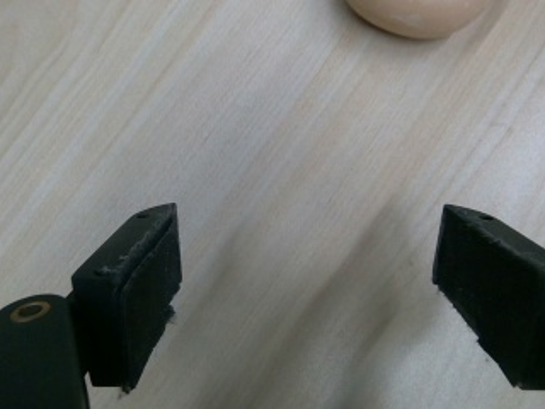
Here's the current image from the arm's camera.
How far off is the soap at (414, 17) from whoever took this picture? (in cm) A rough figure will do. approximately 11 centimetres
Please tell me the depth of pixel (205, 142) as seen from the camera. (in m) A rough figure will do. approximately 0.13 metres
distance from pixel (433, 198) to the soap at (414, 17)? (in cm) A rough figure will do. approximately 6 centimetres
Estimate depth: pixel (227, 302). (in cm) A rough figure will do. approximately 12 centimetres
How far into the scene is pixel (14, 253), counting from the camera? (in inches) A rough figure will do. approximately 5 inches
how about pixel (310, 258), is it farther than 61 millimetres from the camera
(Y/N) Y
